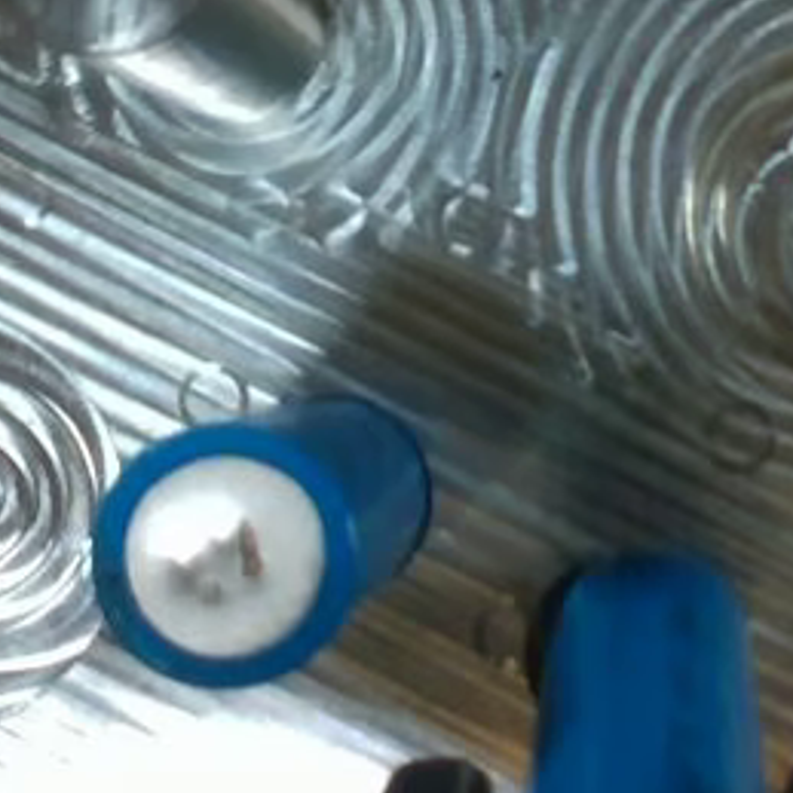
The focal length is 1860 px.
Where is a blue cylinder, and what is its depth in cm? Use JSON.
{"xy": [246, 531], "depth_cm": 12.5}
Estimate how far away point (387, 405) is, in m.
0.171
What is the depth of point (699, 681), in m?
0.139
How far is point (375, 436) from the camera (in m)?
0.156
